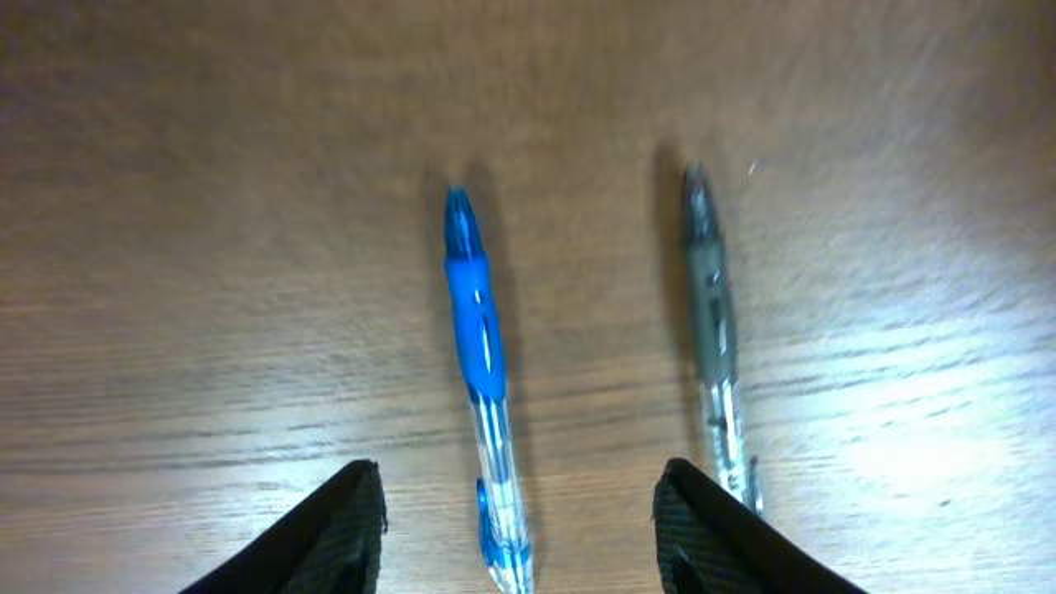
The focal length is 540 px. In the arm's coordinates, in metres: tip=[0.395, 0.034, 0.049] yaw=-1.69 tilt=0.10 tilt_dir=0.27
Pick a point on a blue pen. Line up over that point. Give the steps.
Blue pen: at (480, 380)
Where the gripper would land: (535, 343)
Error right in the image ≈ -0.014 m
Error up in the image ≈ -0.006 m
Image right, in the arm's axes = (cos(yaw), sin(yaw)) = (cos(-1.69), sin(-1.69)) = (-0.119, -0.993)
Image up, in the arm's axes = (-sin(yaw), cos(yaw)) = (0.993, -0.119)
Move = error right × image right + error up × image up = -0.014 × (-0.119, -0.993) + (-0.006) × (0.993, -0.119) = (-0.004, 0.015) m
New position = tip + move = (0.395, 0.034) + (-0.004, 0.015) = (0.391, 0.049) m
Distance to move = √((-0.004)² + 0.015²) = 0.016 m
Lined up before the move (within 0.02 m)? 0.016 < 0.02, so yes
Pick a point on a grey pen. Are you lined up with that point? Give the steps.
Grey pen: at (715, 337)
Where the gripper would land: (535, 343)
Error right in the image ≈ 0.048 m
Error up in the image ≈ 0.007 m
Image right, in the arm's axes = (cos(yaw), sin(yaw)) = (cos(-1.69), sin(-1.69)) = (-0.119, -0.993)
Image up, in the arm's axes = (-sin(yaw), cos(yaw)) = (0.993, -0.119)
Move = error right × image right + error up × image up = 0.048 × (-0.119, -0.993) + 0.007 × (0.993, -0.119) = (0.001, -0.048) m
New position = tip + move = (0.395, 0.034) + (0.001, -0.048) = (0.396, -0.014) m
Distance to move = √(0.001² + (-0.048)²) = 0.048 m
Lined up (within 0.02 m)? 0.048 ≥ 0.02, so no
